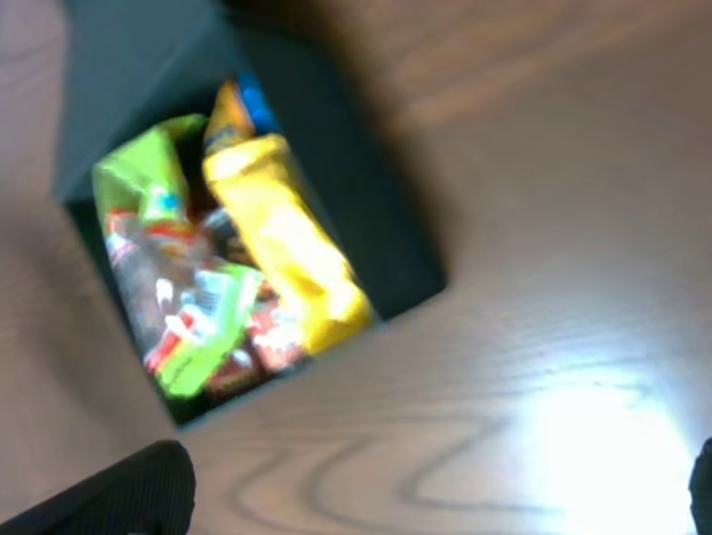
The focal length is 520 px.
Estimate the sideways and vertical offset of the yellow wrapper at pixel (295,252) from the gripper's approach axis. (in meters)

0.075 m to the left, then 0.027 m down.

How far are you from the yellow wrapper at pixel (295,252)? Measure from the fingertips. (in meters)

About 0.204 m.

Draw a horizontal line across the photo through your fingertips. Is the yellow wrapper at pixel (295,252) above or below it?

Above.

